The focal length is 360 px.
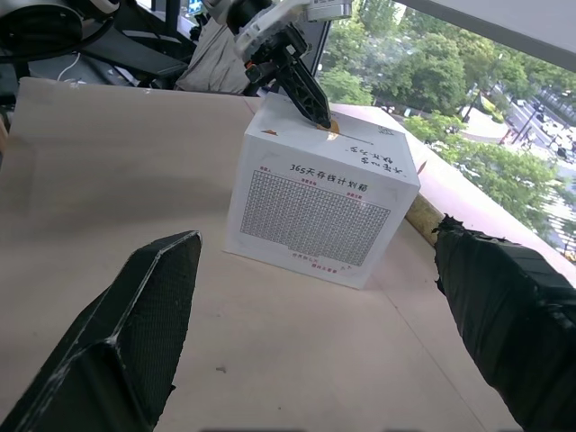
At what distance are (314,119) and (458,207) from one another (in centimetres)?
34.5

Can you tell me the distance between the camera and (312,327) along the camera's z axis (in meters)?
0.341

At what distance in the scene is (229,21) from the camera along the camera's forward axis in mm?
342

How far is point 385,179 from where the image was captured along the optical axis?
0.304 metres

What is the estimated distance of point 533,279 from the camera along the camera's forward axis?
0.215ft

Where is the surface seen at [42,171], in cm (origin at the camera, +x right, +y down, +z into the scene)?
(-28.4, -5.3, 41.4)

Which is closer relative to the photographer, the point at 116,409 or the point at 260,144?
the point at 116,409

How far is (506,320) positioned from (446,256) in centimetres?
2.6

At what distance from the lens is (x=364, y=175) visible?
305 millimetres

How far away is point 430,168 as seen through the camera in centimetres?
67.4

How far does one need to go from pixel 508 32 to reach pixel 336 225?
1.316ft

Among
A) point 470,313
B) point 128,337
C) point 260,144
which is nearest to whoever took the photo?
point 128,337

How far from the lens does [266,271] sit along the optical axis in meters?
0.378

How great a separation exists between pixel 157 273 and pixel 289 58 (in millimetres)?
304

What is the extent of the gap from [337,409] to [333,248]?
5.39 inches

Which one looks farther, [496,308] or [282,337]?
[282,337]

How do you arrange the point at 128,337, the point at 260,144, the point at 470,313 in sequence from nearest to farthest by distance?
the point at 128,337, the point at 470,313, the point at 260,144

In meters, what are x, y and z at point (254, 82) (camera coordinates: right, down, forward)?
(-0.028, -0.129, 0.340)

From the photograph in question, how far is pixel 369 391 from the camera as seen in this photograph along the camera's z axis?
0.995 ft

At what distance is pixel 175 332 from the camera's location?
0.080 metres

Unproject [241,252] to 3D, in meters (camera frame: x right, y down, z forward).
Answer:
(-0.043, 0.036, 0.360)

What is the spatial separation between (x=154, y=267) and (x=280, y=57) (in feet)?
1.000

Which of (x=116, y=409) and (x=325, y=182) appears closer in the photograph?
(x=116, y=409)
